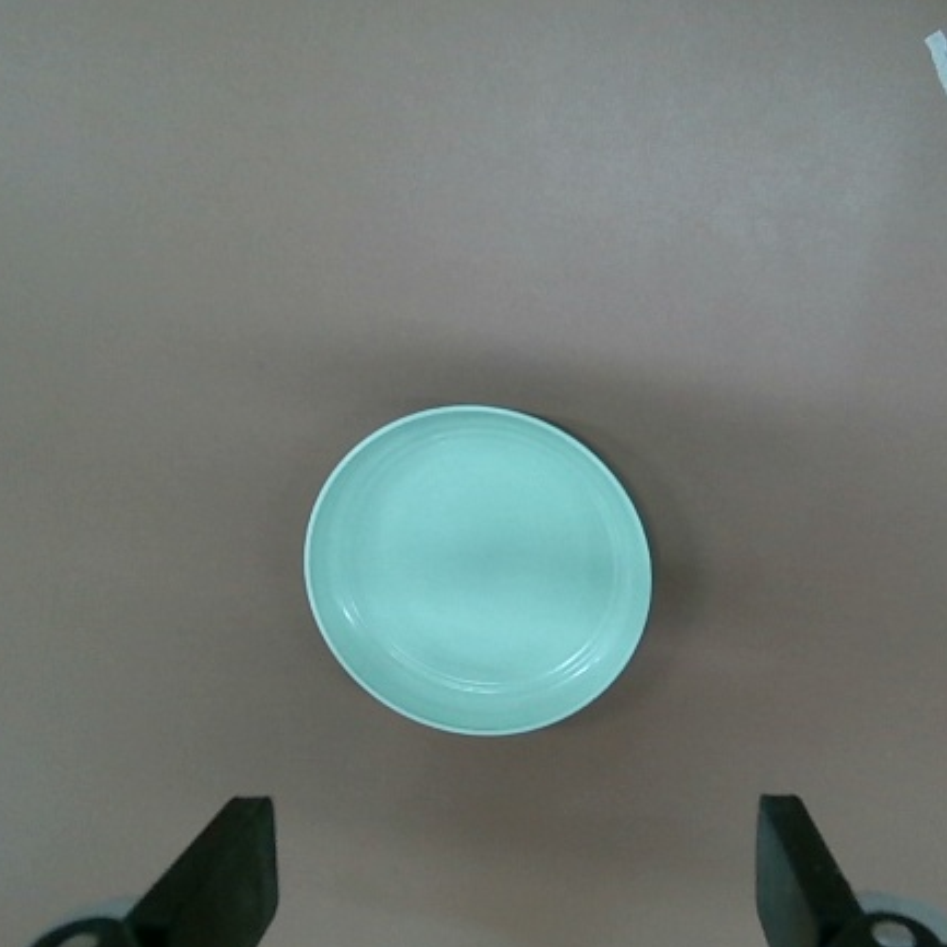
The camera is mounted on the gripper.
fingertip-to-green plate at pixel [480, 565] distance: 33.2 centimetres
